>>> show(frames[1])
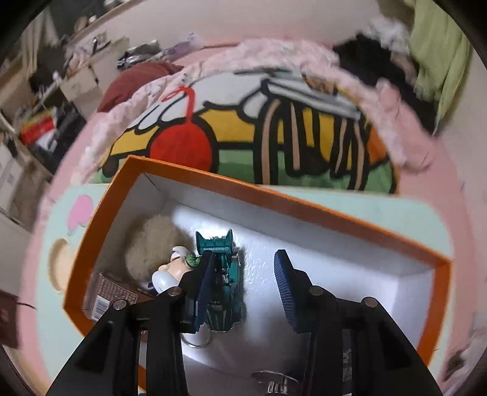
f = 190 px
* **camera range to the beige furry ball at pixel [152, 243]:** 13.9 cm
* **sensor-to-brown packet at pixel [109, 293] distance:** 10.6 cm
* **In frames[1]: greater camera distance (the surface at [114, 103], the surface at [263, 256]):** the surface at [114, 103]
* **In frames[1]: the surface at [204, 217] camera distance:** 16.3 cm
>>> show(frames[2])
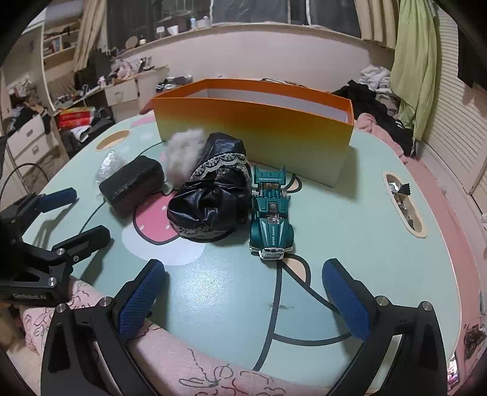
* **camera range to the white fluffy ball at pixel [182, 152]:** 14.2 cm
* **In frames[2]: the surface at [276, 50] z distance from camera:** 100.1 cm
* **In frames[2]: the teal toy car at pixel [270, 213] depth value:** 11.9 cm
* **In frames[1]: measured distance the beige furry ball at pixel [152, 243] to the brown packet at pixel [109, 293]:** 5.7 cm
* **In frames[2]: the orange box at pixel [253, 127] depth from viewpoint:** 16.0 cm
